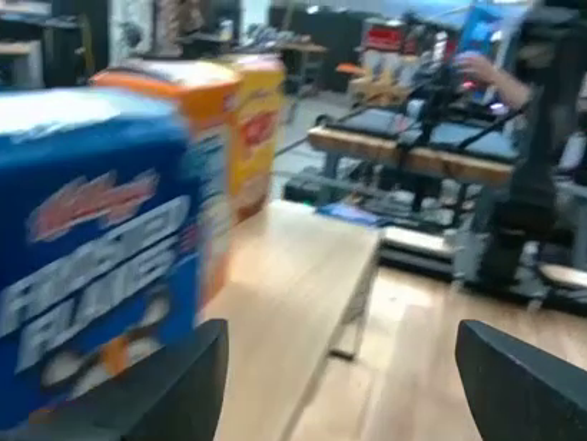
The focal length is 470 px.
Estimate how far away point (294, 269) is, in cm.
32.6
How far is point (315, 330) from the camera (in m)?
0.26
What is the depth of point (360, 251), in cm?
37.4
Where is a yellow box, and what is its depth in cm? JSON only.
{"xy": [261, 69], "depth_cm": 34.8}
